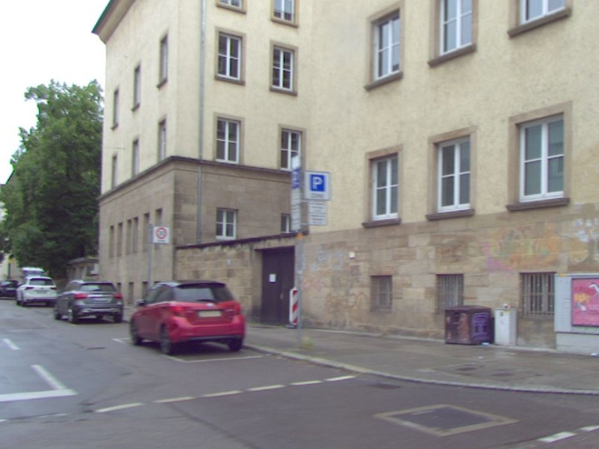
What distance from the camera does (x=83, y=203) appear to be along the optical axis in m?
49.8

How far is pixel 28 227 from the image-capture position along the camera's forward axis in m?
47.8

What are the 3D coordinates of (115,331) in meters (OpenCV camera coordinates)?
(-5.35, 2.99, 18.68)

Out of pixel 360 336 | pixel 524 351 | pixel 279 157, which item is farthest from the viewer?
pixel 279 157

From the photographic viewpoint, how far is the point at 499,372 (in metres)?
9.20

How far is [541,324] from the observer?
43.3 ft

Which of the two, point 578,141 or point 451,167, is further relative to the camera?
point 451,167

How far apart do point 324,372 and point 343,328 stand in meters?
8.35

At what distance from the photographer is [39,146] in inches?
1996

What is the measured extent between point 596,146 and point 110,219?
31281 millimetres

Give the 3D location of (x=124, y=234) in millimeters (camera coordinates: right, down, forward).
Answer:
(-9567, 540, 35668)

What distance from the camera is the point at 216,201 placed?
29.4m

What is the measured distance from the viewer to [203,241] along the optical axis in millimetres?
28967

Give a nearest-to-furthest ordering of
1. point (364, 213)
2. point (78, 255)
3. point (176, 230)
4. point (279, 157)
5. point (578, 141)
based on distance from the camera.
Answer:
point (578, 141) → point (364, 213) → point (176, 230) → point (279, 157) → point (78, 255)

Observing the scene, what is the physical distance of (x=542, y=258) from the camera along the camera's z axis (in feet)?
43.6

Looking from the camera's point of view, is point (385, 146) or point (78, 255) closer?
point (385, 146)

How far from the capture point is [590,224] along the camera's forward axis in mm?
12482

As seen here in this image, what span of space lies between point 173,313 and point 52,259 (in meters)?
39.4

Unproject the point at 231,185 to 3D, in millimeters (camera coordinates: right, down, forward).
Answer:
(-3088, -1690, 29844)

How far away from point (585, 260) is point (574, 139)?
237 cm

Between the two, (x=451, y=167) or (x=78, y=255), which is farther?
(x=78, y=255)

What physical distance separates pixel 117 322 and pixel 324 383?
1470cm

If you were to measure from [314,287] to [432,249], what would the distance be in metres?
5.04
